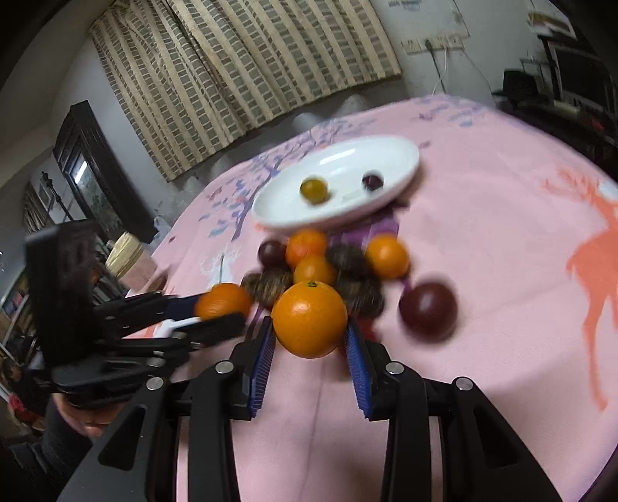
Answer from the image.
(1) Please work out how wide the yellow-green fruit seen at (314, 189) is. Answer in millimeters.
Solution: about 39 mm
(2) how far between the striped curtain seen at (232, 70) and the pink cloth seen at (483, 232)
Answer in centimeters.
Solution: about 112.0 cm
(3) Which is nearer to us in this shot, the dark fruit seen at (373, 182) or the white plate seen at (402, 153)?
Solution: the dark fruit
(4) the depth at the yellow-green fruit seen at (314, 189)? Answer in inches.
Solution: about 11.8 in
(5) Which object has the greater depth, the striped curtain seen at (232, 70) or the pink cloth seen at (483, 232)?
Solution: the striped curtain
